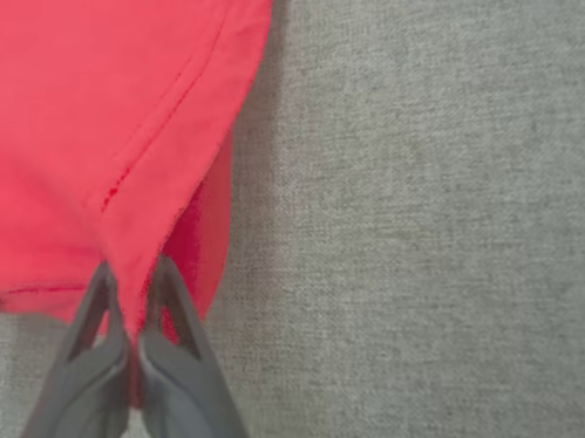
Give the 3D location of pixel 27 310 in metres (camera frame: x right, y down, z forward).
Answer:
(-0.075, 0.026, 0.151)

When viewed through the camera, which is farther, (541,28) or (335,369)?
(541,28)

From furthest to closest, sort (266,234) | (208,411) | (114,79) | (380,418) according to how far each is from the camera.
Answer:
(114,79), (266,234), (380,418), (208,411)

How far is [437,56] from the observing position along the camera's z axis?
0.516ft

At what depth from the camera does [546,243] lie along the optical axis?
0.433 ft

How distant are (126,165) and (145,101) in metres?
0.027

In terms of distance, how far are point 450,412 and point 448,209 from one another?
0.044m

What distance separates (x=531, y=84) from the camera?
0.486 ft

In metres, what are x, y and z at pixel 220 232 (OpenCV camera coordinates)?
(-0.018, 0.003, 0.145)

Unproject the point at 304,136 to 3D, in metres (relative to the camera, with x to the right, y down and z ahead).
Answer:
(0.002, -0.022, 0.157)

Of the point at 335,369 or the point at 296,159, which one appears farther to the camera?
the point at 296,159

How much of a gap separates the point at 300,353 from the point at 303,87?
0.239 feet

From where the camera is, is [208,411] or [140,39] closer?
[208,411]

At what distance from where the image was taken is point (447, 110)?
0.150 m

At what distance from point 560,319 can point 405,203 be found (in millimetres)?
39

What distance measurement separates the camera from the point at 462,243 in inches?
5.35

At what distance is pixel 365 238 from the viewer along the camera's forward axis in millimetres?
141

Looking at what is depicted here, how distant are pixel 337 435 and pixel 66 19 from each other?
6.32 inches

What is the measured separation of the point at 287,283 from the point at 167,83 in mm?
70

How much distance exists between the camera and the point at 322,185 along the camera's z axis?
149mm

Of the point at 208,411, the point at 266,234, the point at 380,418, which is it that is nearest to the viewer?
the point at 208,411

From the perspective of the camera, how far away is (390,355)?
130mm

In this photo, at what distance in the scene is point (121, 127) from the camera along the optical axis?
15.7 centimetres
